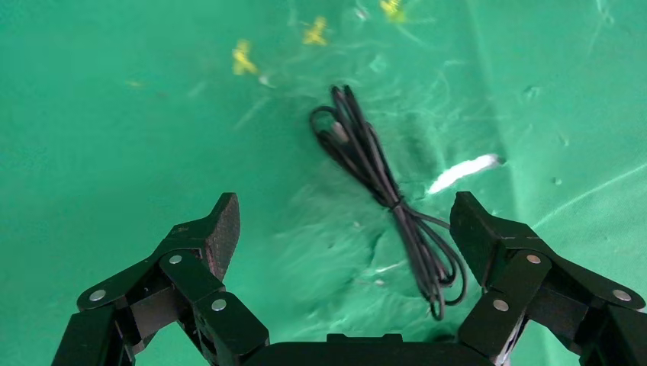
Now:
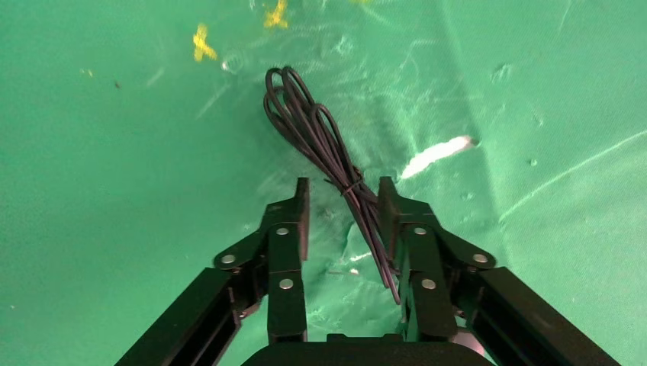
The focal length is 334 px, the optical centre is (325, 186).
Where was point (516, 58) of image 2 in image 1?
[545, 80]
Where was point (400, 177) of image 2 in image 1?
[428, 192]
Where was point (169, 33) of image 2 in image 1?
[212, 47]
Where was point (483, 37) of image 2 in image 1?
[513, 59]
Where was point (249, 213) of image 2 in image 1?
[281, 223]
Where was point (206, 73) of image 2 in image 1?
[245, 86]
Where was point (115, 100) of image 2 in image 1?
[157, 109]
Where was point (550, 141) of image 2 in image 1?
[574, 161]
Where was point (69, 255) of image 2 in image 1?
[106, 258]
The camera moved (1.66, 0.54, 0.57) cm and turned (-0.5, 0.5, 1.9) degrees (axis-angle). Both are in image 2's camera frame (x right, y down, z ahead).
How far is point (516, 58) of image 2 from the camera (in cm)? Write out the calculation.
Same point in image 1: (545, 80)
Lens distortion: small
Corrected for the turn = (545, 80) rotated by (0.5, -0.5, -1.9) degrees = (538, 70)
Shift in x = 538 - 516 = 22 px
Pixels from centre = 538 - 325 = 213 px
Depth = (focal length * move right - pixels from centre * move ahead) / shift = (334 * 1.66 - 213 * 0.57) / 22 = (554.44 - 121.41) / 22 = 433.03 / 22 = 19.7 cm
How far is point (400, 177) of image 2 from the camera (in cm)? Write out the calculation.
Same point in image 1: (428, 192)
Lens distortion: small
Corrected for the turn = (428, 192) rotated by (0.5, -0.5, -1.9) degrees = (425, 186)
Shift in x = 425 - 400 = 25 px
Pixels from centre = 425 - 325 = 100 px
Depth = (focal length * move right - pixels from centre * move ahead) / shift = (334 * 1.66 - 100 * 0.57) / 25 = (554.44 - 57) / 25 = 497.44 / 25 = 19.9 cm
